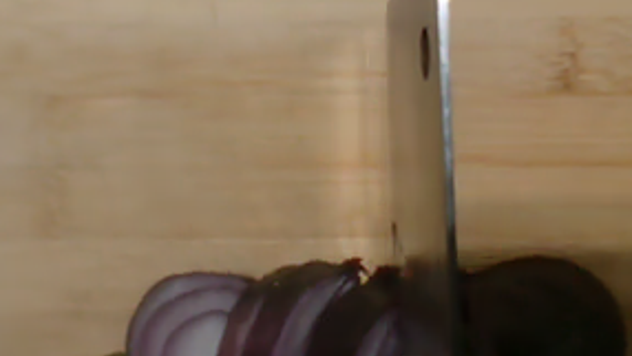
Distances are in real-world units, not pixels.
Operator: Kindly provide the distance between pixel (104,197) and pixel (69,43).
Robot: Roughly 0.044 m.
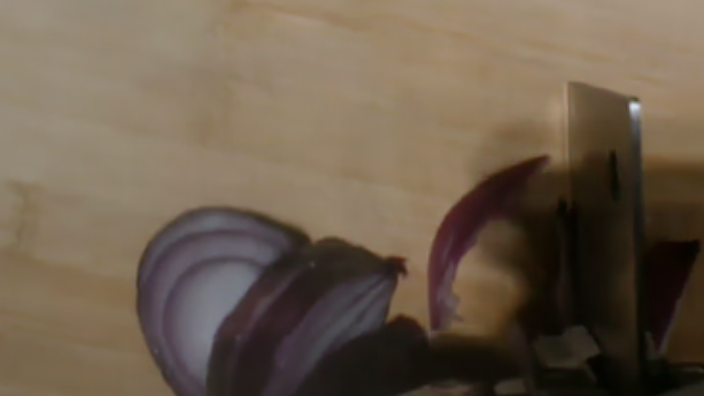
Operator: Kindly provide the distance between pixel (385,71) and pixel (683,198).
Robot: Roughly 0.085 m.
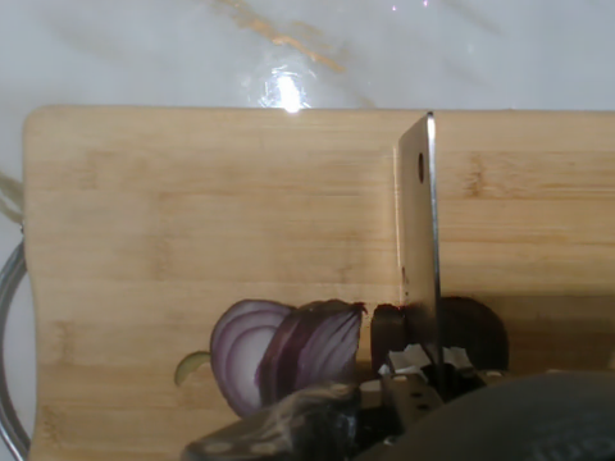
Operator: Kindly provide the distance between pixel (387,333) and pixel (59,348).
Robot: Roughly 0.152 m.
